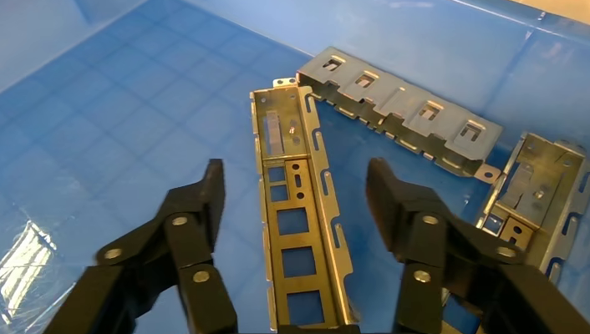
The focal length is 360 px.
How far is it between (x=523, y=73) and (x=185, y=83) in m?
0.190

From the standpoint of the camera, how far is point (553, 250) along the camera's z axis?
6.21 inches

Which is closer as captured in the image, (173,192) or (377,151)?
(173,192)

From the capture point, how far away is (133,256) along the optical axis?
0.331ft

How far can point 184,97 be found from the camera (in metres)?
0.230

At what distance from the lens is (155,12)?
0.283 m

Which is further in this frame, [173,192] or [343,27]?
[343,27]

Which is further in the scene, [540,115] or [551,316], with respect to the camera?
[540,115]

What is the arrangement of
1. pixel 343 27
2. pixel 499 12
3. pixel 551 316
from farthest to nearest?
pixel 343 27 > pixel 499 12 > pixel 551 316

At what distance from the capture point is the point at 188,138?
0.692 ft

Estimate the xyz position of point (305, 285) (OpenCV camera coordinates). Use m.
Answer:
(0.004, 0.051, 0.158)

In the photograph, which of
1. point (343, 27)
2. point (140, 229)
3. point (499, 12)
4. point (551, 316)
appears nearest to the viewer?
point (551, 316)

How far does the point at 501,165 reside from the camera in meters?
0.193

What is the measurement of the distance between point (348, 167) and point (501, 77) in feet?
0.282

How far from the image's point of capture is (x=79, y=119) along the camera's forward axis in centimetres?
22.1

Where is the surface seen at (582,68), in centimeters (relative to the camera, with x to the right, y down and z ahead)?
(12.1, -4.2, 15.9)

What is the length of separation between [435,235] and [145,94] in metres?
0.197

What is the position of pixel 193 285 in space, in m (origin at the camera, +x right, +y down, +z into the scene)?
(-0.025, 0.030, 0.089)

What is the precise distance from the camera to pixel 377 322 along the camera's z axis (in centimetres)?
15.4

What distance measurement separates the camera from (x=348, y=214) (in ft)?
0.597

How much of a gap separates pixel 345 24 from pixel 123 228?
0.169 m

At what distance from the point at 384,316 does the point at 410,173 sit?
0.075 m
